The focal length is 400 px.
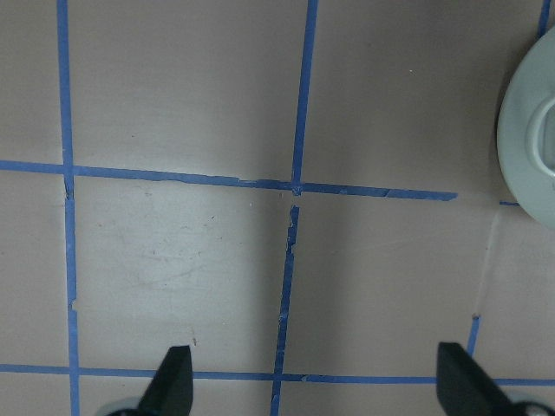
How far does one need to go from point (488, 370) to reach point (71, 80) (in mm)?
589

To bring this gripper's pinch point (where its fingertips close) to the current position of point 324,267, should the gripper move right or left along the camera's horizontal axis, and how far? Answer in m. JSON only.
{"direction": "right", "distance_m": 0.039}

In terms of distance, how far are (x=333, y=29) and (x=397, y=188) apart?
18.1 centimetres

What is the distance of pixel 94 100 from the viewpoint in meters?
0.402

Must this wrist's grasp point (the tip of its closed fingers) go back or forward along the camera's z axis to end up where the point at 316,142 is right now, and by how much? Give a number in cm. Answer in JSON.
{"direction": "forward", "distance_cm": 26.7}

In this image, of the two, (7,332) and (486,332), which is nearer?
(7,332)

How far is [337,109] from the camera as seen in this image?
0.421 metres

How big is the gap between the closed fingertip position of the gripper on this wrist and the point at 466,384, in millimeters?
59

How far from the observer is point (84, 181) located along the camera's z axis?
41.9 centimetres

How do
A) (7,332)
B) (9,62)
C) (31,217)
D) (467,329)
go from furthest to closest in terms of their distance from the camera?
(467,329) > (7,332) > (31,217) > (9,62)

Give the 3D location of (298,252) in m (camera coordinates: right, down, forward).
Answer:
(0.021, 0.049, 0.455)

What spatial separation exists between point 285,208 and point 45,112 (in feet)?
0.860

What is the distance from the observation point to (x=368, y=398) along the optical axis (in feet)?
1.663

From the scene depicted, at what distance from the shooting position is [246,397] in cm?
49.3

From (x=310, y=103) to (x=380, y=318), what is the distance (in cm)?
26.5

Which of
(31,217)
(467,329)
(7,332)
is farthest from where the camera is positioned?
(467,329)

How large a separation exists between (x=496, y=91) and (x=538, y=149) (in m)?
0.087

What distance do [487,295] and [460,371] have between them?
0.412 metres

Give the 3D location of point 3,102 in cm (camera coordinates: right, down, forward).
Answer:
(-27.3, -10.6, 39.5)

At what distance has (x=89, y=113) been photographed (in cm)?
40.4

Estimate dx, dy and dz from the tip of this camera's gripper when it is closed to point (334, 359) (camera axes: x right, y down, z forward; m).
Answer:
(0.054, 0.125, 0.330)

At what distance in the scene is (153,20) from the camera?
388 millimetres

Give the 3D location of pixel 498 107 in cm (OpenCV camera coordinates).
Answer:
(23.6, -11.0, 43.4)

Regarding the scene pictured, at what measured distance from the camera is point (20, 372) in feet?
1.519

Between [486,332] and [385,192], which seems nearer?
[385,192]

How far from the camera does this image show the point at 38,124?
0.403 m
